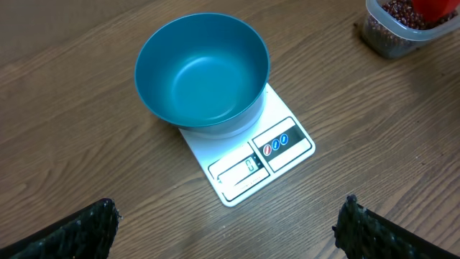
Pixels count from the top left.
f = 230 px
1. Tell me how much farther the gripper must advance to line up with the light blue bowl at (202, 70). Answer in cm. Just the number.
28.8
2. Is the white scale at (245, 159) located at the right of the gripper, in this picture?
Yes
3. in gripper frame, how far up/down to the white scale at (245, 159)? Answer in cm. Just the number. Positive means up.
-10.7
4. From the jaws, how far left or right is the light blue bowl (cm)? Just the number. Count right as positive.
-4.4
